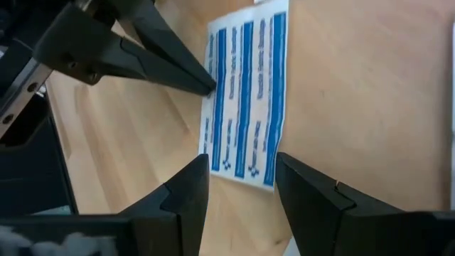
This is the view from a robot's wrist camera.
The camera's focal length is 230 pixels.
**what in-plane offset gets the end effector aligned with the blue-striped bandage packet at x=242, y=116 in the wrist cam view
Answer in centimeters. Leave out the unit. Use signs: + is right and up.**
(0, 2)

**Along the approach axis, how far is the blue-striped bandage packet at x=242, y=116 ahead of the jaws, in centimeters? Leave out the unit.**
2

